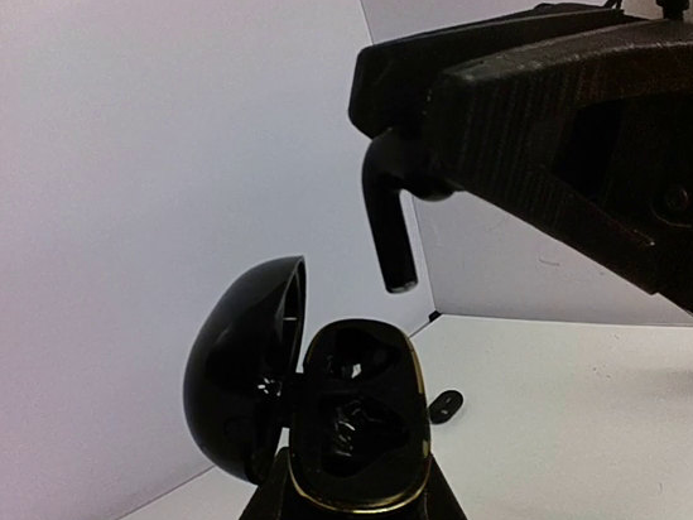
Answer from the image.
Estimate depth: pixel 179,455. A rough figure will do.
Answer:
23 inches
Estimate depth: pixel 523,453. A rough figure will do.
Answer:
18 inches
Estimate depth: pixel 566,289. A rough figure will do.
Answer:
30 inches
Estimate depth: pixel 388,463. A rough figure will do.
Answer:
3 inches
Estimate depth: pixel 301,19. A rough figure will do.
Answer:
30 inches
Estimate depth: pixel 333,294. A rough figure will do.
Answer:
32 inches
